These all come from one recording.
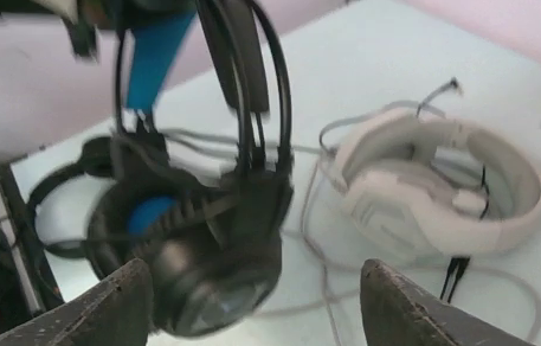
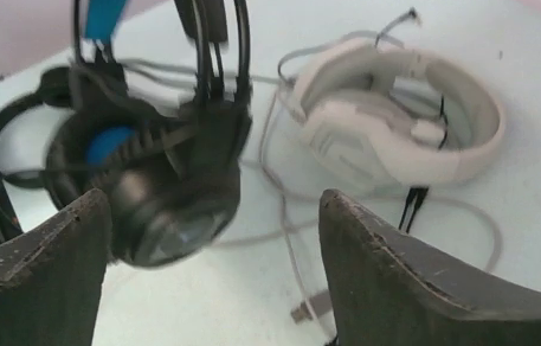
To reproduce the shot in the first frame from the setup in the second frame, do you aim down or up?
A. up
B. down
A. up

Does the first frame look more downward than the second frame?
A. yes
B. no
B. no

